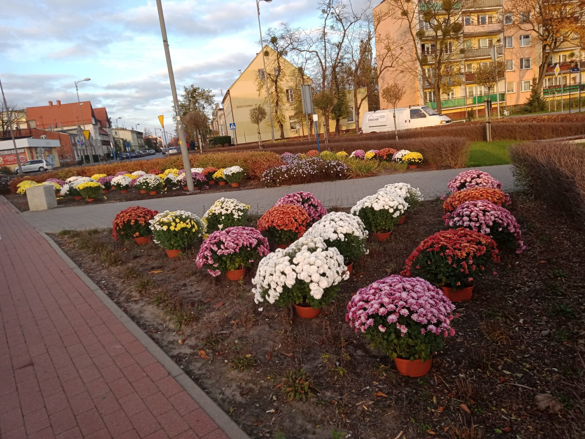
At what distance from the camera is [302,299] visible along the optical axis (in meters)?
4.11

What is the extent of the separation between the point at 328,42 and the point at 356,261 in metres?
32.4

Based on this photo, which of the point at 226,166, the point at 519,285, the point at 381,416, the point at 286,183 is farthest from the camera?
the point at 226,166

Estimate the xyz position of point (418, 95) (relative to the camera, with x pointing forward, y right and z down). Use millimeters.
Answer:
(42094, 13022, -12833)

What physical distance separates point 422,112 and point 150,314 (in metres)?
23.4

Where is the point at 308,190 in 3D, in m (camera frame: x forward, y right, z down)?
(11.58, 0.45, -0.84)

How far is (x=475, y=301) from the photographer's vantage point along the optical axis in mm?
4082

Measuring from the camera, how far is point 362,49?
3369cm

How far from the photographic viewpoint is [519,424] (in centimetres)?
254

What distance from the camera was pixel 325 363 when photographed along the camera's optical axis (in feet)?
11.3

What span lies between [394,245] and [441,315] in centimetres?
283

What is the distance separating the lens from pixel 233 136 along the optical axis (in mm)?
50312

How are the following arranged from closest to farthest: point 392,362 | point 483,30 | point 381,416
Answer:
point 381,416, point 392,362, point 483,30

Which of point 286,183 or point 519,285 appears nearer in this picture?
point 519,285

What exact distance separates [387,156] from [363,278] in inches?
435

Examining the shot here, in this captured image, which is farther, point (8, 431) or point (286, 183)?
point (286, 183)

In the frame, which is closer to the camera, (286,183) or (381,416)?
(381,416)

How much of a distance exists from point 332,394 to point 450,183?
17.5ft

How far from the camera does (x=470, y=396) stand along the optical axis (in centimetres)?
280

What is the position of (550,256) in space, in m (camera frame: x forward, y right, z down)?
(4.72, 2.99, 0.43)

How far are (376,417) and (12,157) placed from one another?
2497 inches

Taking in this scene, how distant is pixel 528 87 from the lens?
1804 inches

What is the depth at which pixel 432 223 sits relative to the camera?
21.5ft
